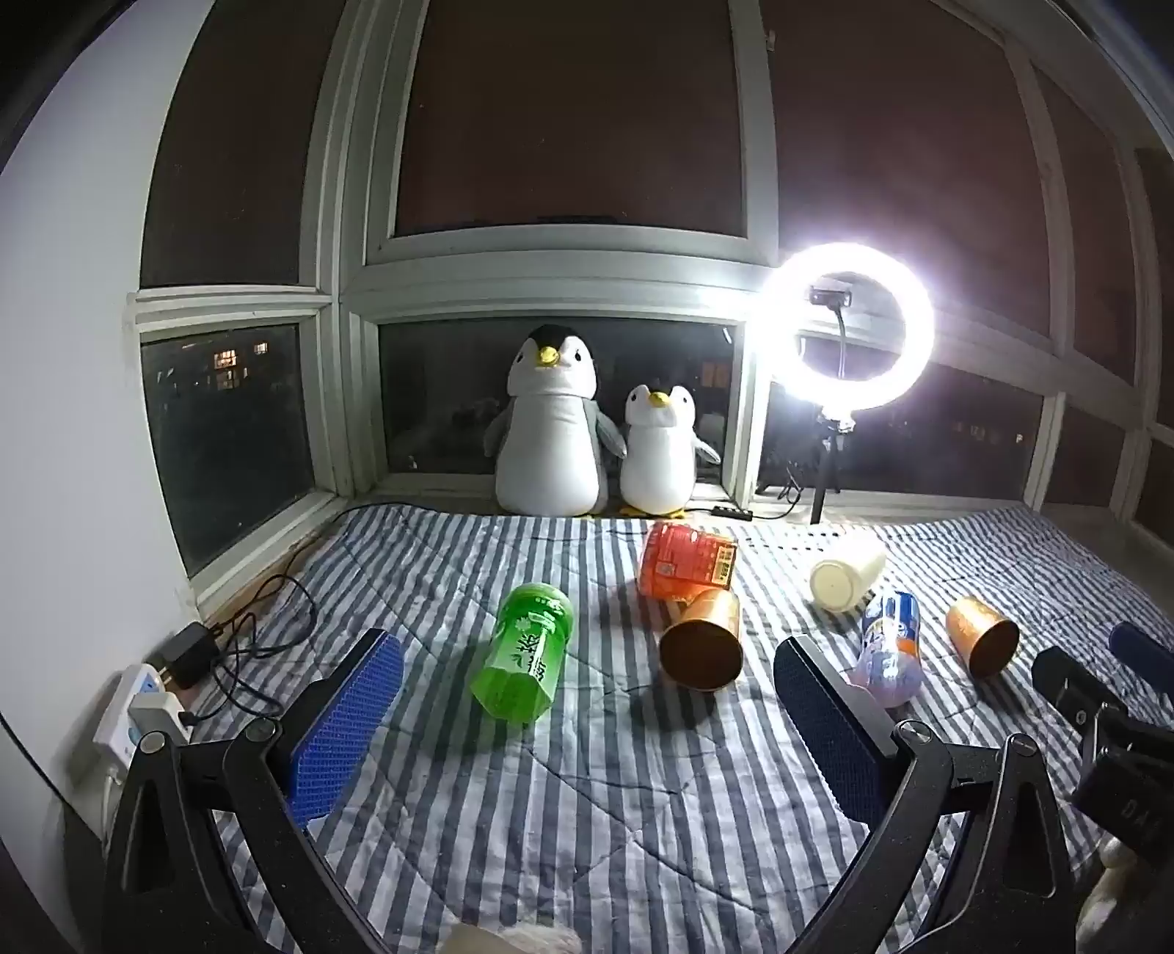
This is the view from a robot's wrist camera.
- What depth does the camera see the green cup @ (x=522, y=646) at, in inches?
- It's roughly 14 inches from the lens.
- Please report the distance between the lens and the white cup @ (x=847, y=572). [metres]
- Estimated at 0.46 metres.
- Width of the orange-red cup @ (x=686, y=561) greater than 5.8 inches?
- Nope.
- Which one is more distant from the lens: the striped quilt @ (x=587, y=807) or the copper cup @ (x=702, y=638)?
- The copper cup is further.
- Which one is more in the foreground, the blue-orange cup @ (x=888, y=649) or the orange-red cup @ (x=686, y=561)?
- The blue-orange cup is closer.
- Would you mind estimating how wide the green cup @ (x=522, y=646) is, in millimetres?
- Around 63 millimetres, I'd say.
